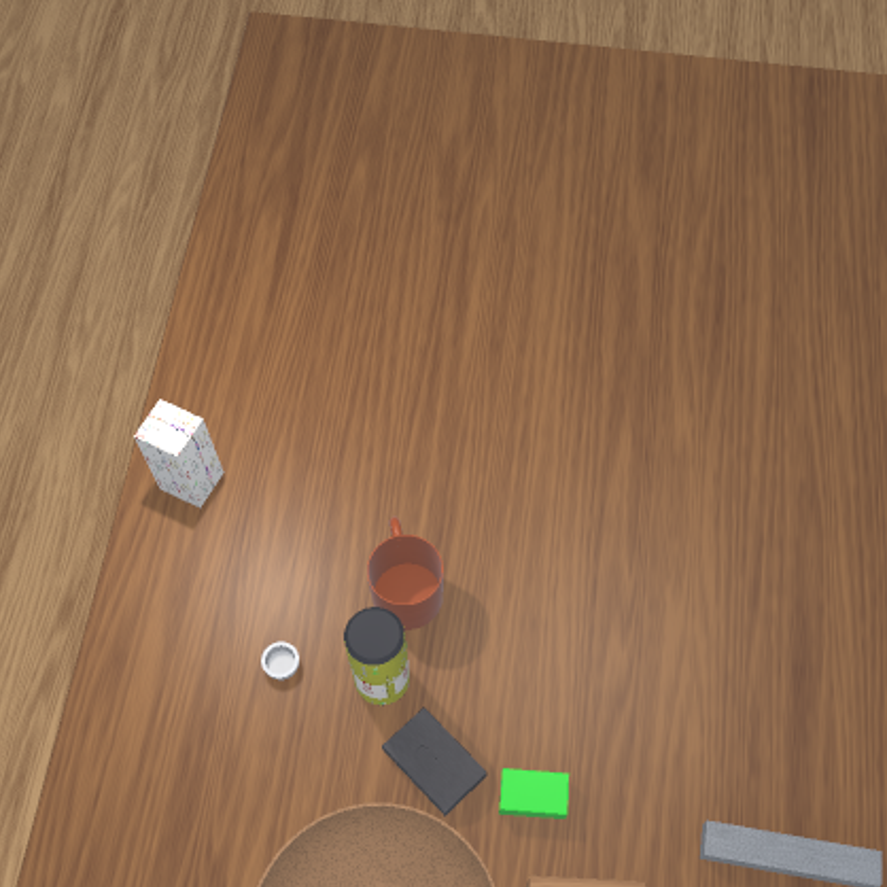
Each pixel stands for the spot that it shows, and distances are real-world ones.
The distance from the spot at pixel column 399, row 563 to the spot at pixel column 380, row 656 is 187mm.
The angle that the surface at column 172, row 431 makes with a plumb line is 90°.
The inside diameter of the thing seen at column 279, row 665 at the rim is 28mm.
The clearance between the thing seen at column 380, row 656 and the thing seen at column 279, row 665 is 54mm.
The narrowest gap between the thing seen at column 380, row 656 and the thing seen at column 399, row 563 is 26mm.
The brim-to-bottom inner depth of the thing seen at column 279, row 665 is 11mm.
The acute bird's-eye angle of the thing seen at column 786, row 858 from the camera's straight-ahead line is 79°.
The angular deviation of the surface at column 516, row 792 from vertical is 90°.
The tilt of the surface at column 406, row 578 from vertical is 90°.
